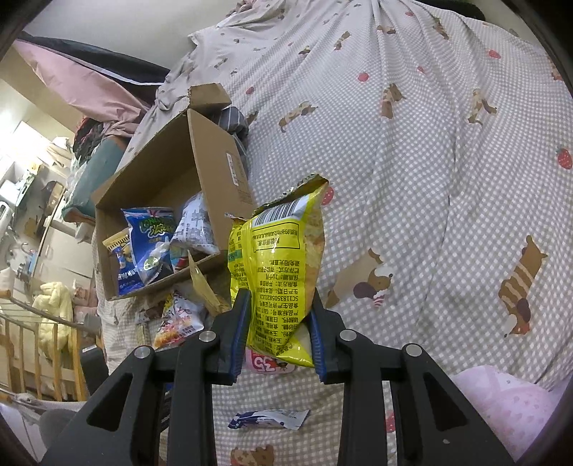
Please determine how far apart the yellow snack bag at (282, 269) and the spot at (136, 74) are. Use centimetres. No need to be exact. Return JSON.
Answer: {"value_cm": 155}
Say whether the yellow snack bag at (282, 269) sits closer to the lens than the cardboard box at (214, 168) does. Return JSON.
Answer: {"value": true}
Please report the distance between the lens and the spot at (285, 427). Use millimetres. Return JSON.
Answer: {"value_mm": 153}
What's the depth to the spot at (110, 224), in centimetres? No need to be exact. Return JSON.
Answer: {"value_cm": 34}
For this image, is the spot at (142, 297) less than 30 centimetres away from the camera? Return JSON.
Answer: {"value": false}
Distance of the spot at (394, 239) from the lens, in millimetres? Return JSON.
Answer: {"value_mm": 182}
